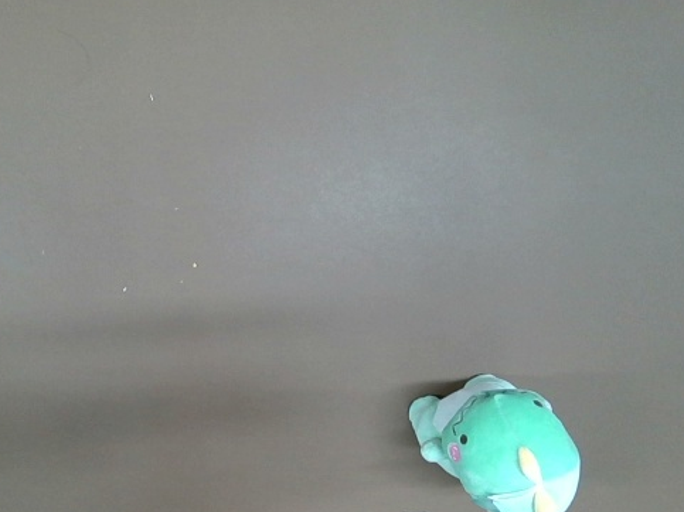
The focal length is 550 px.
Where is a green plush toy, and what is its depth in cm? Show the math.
Location: (492, 433)
Endpoints: (466, 491), (533, 391)
Span in the image = √((533 - 466)² + (491 - 391)²) = 120 px
Physical span ≈ 10.0 cm
Distance = focal length · physical span / span in the image = 550 · 10.0 / 120 = 45.8 cm
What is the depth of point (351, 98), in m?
0.560
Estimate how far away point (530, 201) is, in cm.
56.8
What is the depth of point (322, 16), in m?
0.548
